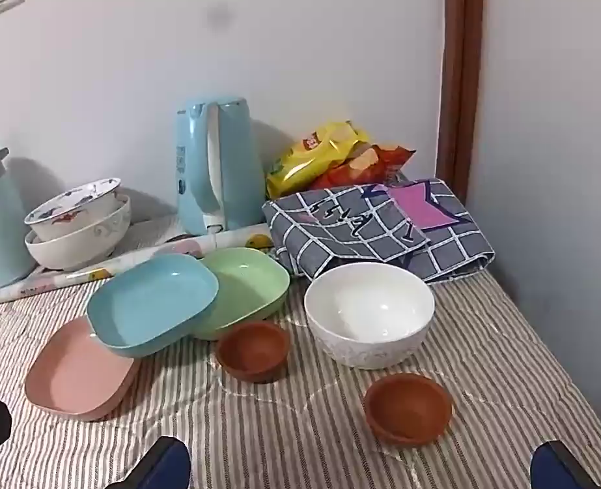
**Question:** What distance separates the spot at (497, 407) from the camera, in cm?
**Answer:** 31 cm

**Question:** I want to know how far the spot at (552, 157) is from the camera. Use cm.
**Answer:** 48 cm

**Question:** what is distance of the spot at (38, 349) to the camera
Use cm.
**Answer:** 43 cm

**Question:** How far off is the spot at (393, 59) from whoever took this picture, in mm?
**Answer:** 668 mm

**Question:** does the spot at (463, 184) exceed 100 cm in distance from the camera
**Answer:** no

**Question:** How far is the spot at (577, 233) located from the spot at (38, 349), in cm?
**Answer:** 73 cm

